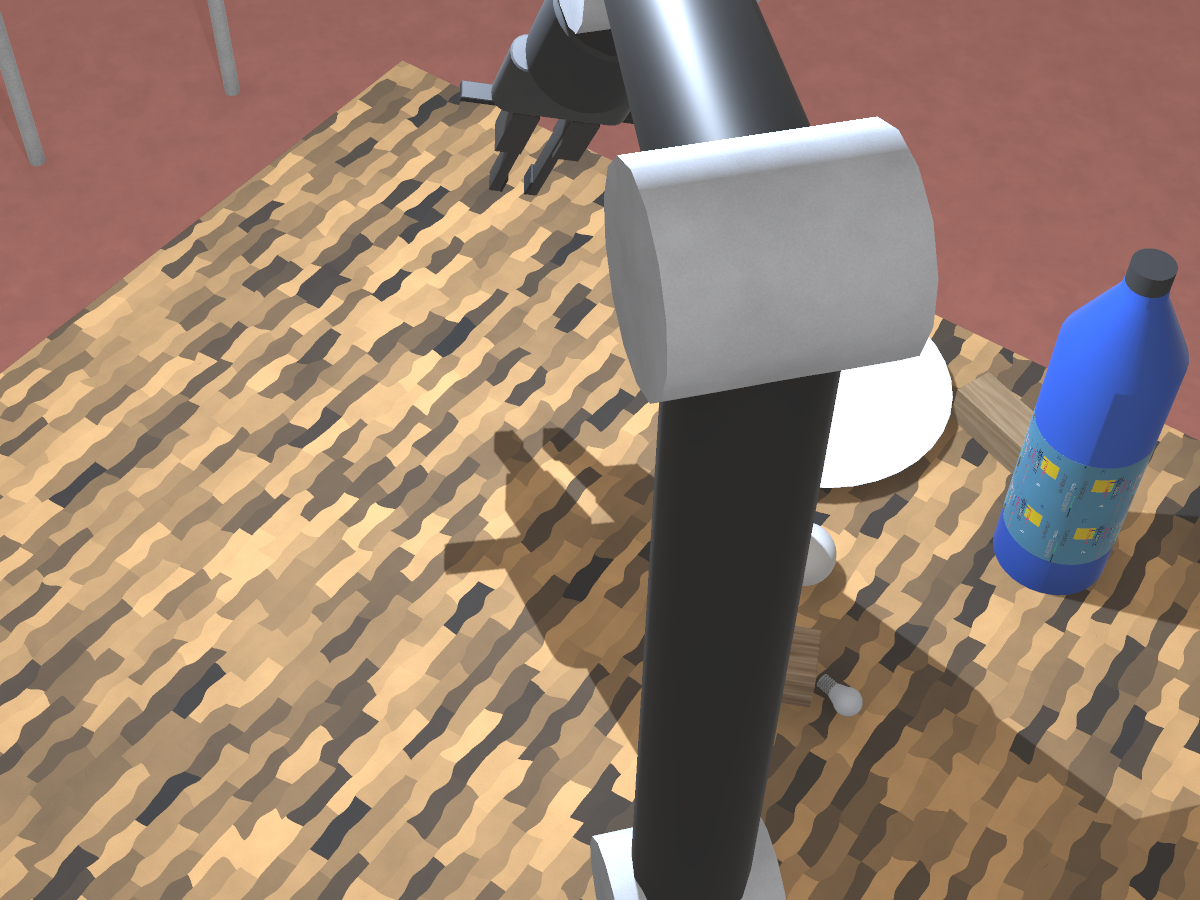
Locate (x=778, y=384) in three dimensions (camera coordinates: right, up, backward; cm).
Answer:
(6.4, 2.3, -60.2)

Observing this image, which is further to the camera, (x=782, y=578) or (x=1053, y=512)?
(x=1053, y=512)

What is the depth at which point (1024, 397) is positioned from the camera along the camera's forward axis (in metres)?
1.440

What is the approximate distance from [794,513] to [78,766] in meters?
0.722

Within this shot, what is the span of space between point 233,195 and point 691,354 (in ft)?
3.640

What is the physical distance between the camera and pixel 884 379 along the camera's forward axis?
144.5 centimetres

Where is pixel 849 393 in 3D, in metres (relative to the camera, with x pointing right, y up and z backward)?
(0.212, 0.048, -1.434)

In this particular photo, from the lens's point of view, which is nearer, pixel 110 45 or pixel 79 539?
pixel 79 539

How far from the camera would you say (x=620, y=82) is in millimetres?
955

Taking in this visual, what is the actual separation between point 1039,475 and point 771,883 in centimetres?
42.2

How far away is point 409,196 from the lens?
159.0 centimetres

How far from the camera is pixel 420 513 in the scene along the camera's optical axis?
135.0 cm

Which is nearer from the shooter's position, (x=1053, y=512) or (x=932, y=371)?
(x=1053, y=512)

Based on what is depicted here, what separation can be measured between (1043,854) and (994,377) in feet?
1.362

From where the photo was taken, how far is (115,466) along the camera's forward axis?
1.375m

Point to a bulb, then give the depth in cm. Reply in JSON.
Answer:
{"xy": [841, 696], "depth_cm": 122.4}

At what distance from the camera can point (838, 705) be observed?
48.22 inches

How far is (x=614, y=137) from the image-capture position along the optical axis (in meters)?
3.101
